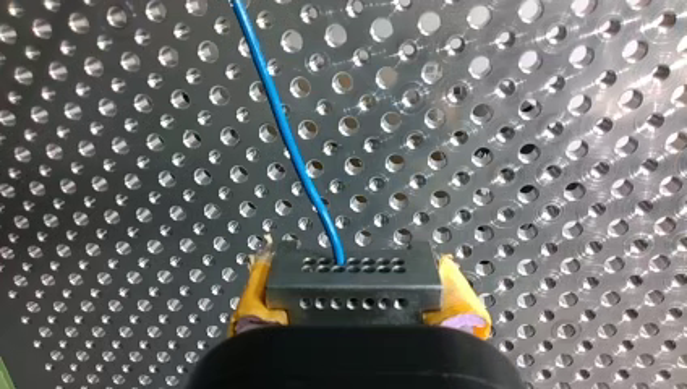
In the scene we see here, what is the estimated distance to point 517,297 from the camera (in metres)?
0.25

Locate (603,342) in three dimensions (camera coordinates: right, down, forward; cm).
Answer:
(13.5, 7.1, 25.7)

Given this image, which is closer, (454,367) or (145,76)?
(454,367)

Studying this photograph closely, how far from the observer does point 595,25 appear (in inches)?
7.67

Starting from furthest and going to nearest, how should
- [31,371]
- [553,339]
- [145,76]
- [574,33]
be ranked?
[31,371]
[553,339]
[145,76]
[574,33]

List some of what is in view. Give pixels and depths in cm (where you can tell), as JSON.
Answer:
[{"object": "connector", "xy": [354, 281], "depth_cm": 12.3}, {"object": "blue cable", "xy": [279, 122]}, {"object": "perforated counter", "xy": [569, 162], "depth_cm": 22.0}]

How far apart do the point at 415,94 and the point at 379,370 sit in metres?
0.15

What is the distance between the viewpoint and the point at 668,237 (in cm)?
22.8

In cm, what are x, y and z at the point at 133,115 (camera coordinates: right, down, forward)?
(-10.6, -4.6, 24.4)

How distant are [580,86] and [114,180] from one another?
9.14 inches

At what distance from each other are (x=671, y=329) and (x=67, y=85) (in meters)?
0.33

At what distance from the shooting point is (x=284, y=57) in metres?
0.22

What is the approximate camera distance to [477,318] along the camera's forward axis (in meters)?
0.12

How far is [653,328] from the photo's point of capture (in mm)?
251

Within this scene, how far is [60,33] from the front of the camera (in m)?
0.23

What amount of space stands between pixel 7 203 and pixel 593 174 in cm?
31.2

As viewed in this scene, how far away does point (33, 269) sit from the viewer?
0.30 m

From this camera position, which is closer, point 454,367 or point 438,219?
point 454,367
